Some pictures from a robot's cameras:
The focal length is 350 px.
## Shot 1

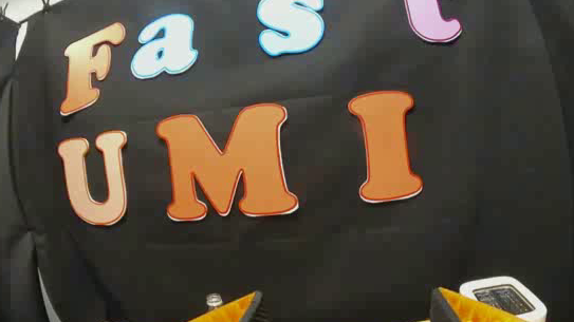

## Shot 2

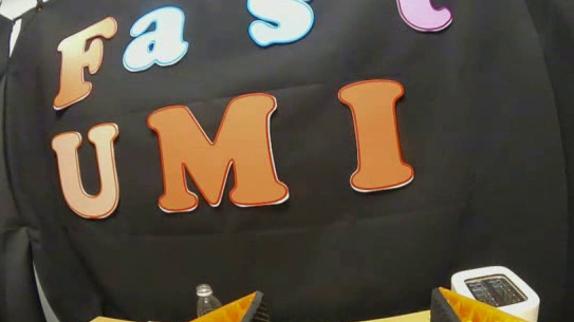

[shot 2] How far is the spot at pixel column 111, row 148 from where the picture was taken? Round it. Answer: ~0.93 m
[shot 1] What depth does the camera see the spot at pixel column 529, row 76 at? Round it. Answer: ~0.77 m
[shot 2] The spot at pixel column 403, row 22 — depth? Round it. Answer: ~0.85 m
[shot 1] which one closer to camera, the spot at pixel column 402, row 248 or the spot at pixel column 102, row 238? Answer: The spot at pixel column 402, row 248
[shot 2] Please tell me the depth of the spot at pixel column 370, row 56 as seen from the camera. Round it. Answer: ~0.86 m
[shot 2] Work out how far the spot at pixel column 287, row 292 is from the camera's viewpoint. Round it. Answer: ~0.86 m
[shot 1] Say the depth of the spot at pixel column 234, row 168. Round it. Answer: ~0.90 m
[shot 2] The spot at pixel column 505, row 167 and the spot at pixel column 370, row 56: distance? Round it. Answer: ~0.50 m
